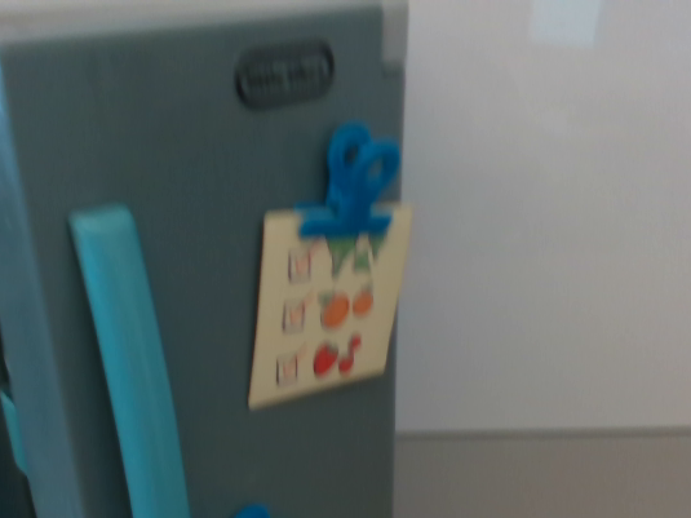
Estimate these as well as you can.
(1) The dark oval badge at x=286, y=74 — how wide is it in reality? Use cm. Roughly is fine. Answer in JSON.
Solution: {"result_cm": 2}
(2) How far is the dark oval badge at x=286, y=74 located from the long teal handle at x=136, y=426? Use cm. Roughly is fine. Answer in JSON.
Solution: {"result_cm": 13}
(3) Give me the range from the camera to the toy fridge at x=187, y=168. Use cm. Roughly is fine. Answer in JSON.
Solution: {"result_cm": 26}
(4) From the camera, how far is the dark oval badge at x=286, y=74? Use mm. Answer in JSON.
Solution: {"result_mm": 275}
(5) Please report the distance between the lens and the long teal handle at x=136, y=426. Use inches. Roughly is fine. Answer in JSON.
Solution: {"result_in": 10}
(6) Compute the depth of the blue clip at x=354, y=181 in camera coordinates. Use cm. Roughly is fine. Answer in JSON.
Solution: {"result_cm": 30}
